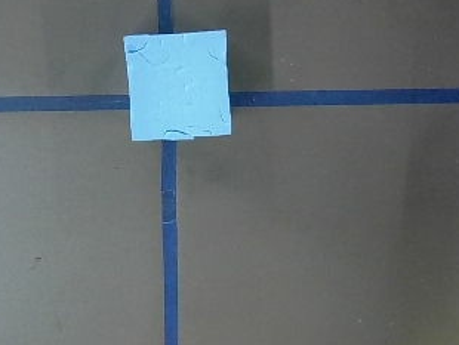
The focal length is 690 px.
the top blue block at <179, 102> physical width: 57mm
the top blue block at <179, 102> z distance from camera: 399mm
